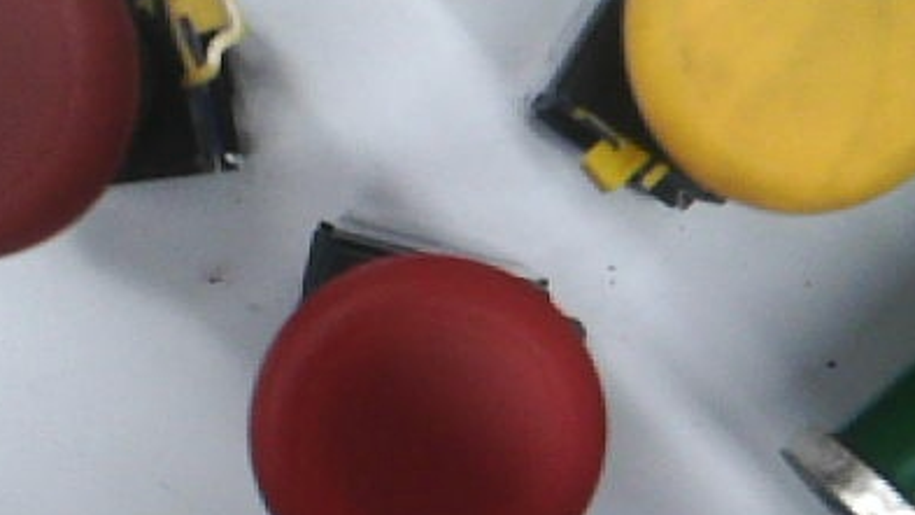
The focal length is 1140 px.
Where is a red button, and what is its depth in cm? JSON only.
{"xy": [427, 425], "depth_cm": 12.0}
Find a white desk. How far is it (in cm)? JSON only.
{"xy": [5, 499], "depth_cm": 19.4}
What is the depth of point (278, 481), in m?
0.120
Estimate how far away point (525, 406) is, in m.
0.120
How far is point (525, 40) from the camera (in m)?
0.184
